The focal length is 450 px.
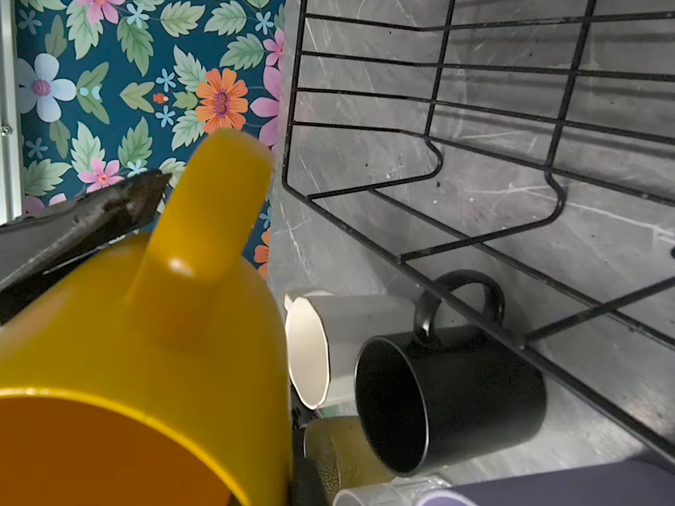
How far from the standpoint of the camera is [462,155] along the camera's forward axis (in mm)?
364

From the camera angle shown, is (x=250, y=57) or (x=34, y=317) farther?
(x=250, y=57)

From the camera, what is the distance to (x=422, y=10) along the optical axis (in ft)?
1.290

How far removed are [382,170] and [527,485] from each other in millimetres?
295

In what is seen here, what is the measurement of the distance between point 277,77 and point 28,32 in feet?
1.247

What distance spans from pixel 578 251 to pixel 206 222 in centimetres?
27.1

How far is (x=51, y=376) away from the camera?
0.061 meters

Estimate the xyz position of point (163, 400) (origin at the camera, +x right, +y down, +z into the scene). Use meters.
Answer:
(-0.027, 0.021, 0.066)

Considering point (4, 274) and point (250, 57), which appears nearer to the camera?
point (4, 274)

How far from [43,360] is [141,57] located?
68.9 cm

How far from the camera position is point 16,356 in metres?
0.064

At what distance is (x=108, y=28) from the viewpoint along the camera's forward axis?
1.959 ft

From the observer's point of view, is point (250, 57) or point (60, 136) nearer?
point (60, 136)

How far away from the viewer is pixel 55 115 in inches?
23.48

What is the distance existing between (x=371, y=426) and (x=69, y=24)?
632 millimetres

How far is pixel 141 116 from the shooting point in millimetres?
656

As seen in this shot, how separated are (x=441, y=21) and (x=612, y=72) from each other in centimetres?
16.7

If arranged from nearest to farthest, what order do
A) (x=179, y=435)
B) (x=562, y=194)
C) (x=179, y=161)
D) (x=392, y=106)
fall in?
1. (x=179, y=435)
2. (x=562, y=194)
3. (x=392, y=106)
4. (x=179, y=161)

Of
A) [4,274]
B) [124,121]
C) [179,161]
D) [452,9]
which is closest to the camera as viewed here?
[4,274]

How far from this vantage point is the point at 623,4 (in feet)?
0.840

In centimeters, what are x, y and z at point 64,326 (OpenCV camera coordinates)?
(-4.7, 1.2, 7.1)

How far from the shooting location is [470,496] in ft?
0.671

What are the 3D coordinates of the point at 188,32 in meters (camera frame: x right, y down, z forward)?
(-0.233, -0.324, 0.654)
